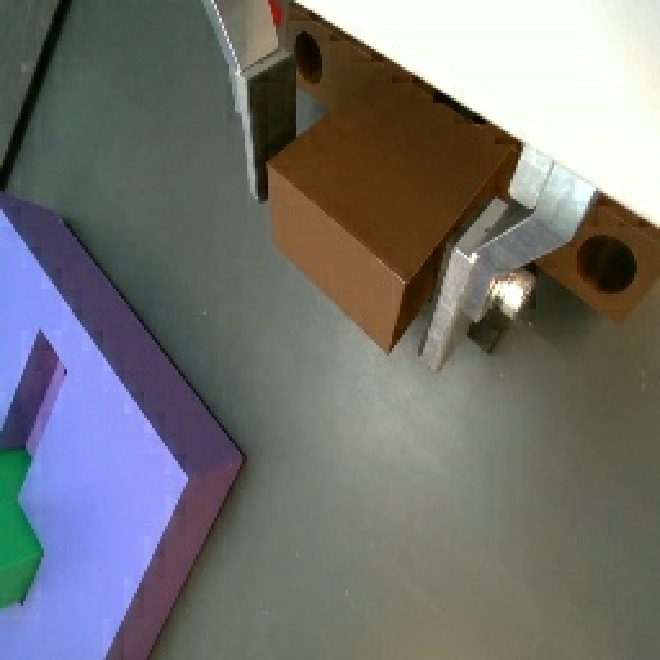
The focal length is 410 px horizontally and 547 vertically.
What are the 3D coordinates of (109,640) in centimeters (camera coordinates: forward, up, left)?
(21.6, -12.5, 11.5)

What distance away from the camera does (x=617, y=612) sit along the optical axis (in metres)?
0.173

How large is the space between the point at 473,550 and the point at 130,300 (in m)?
0.256

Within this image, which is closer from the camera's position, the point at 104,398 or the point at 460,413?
the point at 460,413

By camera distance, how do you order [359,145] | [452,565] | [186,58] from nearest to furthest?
[359,145] < [452,565] < [186,58]

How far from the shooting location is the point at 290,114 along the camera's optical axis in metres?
0.161

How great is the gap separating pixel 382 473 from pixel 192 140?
0.209 metres

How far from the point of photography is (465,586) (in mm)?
198

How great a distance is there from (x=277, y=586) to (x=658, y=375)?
0.684 ft

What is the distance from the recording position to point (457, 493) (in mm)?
201

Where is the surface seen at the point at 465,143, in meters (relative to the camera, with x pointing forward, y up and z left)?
(0.154, 0.055, -0.055)

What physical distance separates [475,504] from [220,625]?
167mm

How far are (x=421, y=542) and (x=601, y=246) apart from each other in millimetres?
133

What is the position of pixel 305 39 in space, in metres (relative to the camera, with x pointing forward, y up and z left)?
(0.212, 0.116, 0.009)

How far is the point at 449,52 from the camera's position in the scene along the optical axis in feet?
0.231

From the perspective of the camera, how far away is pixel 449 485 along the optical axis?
0.203 metres

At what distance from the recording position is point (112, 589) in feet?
0.708

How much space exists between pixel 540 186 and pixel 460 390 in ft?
0.387

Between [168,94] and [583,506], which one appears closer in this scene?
[583,506]

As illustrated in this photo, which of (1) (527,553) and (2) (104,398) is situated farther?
(2) (104,398)

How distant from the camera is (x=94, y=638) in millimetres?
220

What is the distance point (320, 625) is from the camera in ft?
0.741

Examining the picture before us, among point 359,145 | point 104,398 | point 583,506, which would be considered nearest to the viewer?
point 359,145
